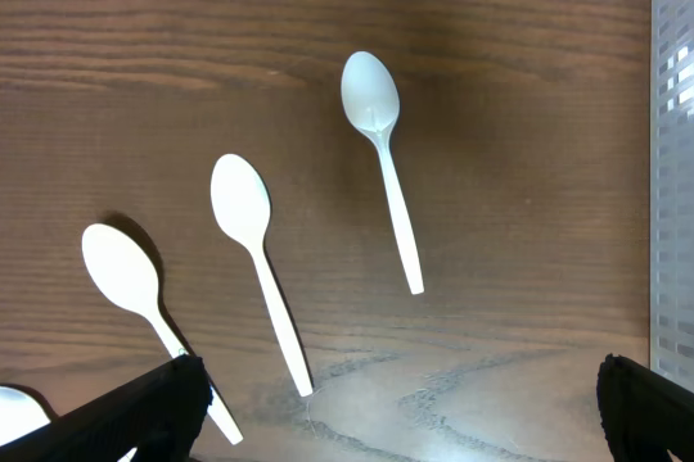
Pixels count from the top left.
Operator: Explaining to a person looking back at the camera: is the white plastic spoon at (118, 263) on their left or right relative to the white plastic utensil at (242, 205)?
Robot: Right.
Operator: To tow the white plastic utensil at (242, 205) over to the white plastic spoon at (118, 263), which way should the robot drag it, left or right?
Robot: Left.
